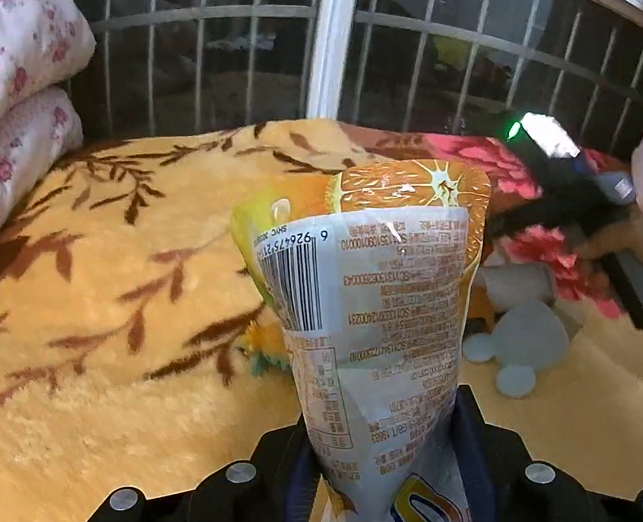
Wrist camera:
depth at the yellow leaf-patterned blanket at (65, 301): 32.3 cm
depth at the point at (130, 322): 31.2 cm
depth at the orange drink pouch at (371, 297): 8.4 cm
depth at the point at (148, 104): 75.7 cm
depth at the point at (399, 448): 8.7 cm
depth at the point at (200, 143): 62.5 cm
